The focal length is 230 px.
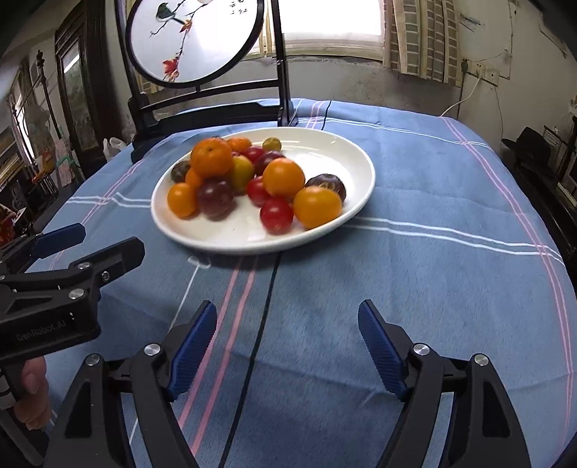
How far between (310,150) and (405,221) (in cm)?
17.0

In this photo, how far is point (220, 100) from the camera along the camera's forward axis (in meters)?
1.03

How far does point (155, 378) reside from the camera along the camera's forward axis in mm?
55

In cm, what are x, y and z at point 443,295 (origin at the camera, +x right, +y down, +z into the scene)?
(12.5, 4.8, 14.9)

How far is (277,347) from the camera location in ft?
0.46

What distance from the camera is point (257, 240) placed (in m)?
0.20

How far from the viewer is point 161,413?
0.04 meters

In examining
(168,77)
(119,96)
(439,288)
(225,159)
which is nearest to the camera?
(439,288)

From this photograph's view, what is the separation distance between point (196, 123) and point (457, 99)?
1.07m

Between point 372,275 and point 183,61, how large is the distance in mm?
475

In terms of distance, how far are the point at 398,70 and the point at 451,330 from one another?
36.88 inches

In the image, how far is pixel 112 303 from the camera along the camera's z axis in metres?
0.17

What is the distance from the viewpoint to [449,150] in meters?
0.33

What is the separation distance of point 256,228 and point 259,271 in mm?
47

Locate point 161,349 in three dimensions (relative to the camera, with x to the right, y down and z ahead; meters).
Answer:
(-0.047, 0.042, 0.067)

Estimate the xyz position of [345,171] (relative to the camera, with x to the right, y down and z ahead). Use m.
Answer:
(0.068, -0.076, 0.264)

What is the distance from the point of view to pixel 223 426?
0.336 ft

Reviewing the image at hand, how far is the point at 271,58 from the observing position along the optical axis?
0.83m

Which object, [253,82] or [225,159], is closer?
[225,159]

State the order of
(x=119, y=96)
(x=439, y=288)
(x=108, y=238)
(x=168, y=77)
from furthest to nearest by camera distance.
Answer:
(x=119, y=96)
(x=168, y=77)
(x=108, y=238)
(x=439, y=288)

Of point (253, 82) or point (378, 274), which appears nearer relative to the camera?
point (378, 274)

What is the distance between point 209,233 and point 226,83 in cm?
109.2

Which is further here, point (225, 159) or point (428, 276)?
point (225, 159)
